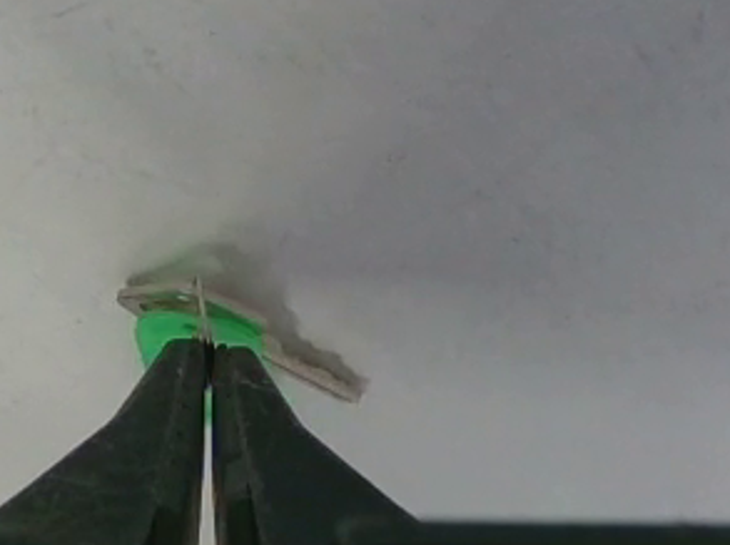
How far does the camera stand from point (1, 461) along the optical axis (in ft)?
0.718

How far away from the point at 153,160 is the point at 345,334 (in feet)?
0.173

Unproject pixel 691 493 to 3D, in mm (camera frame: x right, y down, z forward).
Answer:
(70, 48, 225)

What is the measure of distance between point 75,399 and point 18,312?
0.030 metres

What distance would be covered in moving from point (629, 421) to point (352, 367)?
5.7cm

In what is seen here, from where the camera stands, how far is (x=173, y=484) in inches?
3.46

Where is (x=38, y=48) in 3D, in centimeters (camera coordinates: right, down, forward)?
(-4.3, -3.0, 12.6)

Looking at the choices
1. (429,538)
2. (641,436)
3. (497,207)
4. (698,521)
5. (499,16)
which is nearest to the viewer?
(429,538)

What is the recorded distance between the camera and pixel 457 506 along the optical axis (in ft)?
0.760

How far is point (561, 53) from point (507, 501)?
0.129 m

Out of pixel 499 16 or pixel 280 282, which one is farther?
pixel 280 282

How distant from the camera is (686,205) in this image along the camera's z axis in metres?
0.152

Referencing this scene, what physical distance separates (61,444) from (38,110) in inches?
3.99

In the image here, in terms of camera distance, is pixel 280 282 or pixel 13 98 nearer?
pixel 13 98

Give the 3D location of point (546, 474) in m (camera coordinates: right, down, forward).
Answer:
(0.038, 0.043, 0.219)

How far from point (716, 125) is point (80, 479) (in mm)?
98

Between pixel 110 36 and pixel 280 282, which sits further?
pixel 280 282

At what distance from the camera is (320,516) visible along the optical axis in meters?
0.081

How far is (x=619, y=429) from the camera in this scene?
20.4 cm

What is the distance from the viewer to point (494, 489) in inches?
8.84

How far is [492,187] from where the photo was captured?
148 mm

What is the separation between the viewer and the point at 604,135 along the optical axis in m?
0.140

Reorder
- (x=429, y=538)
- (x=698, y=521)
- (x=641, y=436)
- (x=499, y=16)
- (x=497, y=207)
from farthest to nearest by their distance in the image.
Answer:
(x=698, y=521) → (x=641, y=436) → (x=497, y=207) → (x=499, y=16) → (x=429, y=538)
